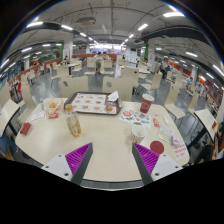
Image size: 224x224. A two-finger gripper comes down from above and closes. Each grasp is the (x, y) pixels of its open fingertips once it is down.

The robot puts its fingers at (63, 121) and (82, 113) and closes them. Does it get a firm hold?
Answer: No

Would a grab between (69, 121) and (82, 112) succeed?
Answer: No

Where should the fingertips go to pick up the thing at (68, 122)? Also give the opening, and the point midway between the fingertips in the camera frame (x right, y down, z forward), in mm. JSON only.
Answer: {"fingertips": [[64, 117], [77, 108]], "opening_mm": 68, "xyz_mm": [-163, 4, 313]}

